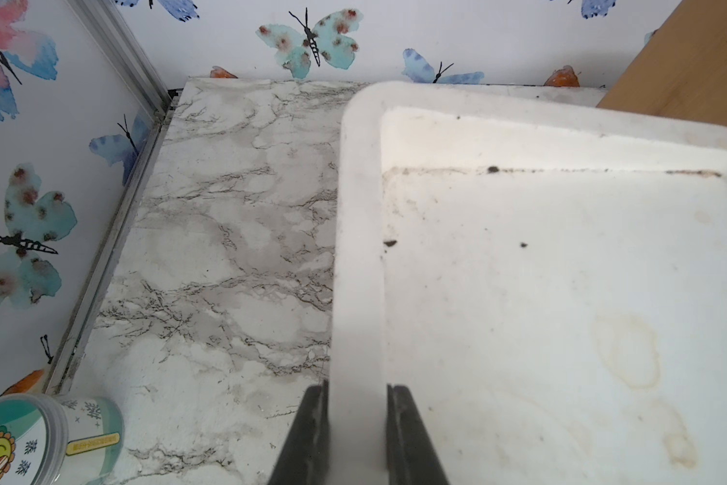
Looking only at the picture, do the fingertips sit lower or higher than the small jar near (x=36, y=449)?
In the picture, the fingertips appear higher than the small jar near (x=36, y=449).
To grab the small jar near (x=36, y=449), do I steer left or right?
Left.
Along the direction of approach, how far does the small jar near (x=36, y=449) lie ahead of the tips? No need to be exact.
Around 0.08m to go.
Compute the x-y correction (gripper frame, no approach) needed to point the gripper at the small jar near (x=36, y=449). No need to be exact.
Move the gripper 0.23m left and 0.16m down.
